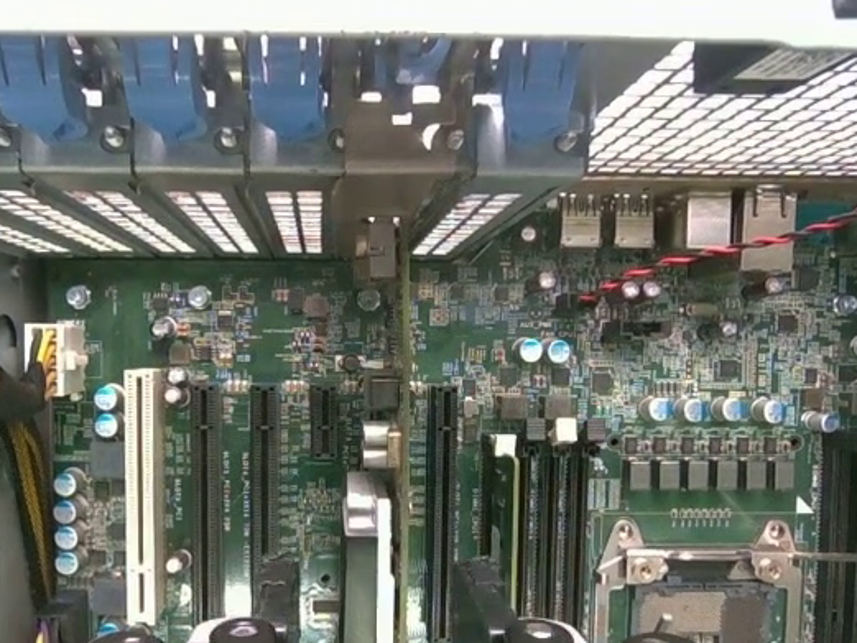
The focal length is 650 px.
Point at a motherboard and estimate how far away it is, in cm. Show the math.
Position in the image: (620, 448)
Endpoints: (58, 501), (822, 463)
Span in the image = √((822 - 58)² + (501 - 463)²) = 765 px
Physical span ≈ 27.2 cm
Distance from the camera = focal length × physical span / span in the image = 650 × 27.2 / 765 = 23.1 cm
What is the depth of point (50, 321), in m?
0.223
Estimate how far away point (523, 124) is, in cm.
10.9
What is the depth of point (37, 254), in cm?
21.0
